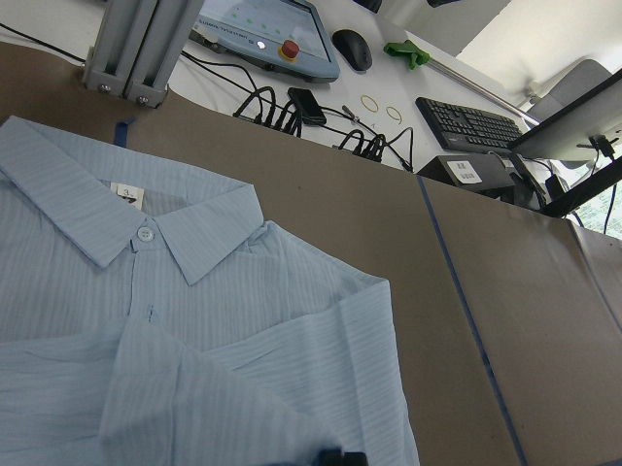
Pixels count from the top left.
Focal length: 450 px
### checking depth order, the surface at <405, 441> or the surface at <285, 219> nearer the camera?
The surface at <405, 441>

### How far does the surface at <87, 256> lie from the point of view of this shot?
~32.0 centimeters

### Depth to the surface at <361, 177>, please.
~56.4 centimeters

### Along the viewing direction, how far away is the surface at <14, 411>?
~25.1 centimeters

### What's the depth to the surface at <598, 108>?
~75.6 centimeters

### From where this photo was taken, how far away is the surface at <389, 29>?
~117.3 centimeters

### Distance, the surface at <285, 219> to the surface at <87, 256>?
~18.9 centimeters

